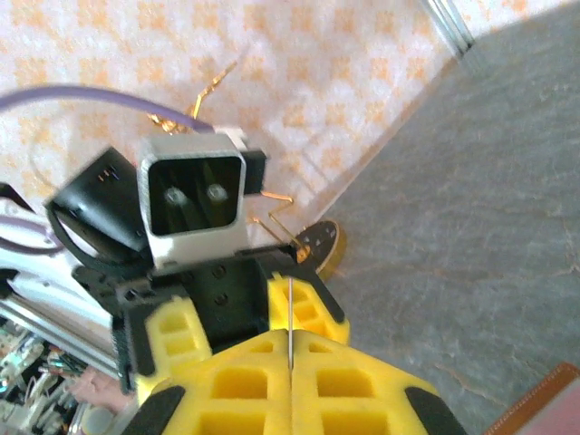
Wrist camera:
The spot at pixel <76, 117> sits 61.5 centimeters from the camera.
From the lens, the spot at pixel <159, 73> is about 64.9 centimeters away.
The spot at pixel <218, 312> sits 18.1 centimeters from the camera.
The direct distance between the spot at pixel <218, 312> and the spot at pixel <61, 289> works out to 31.9 centimeters.
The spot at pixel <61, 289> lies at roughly 40.1 centimeters from the camera.
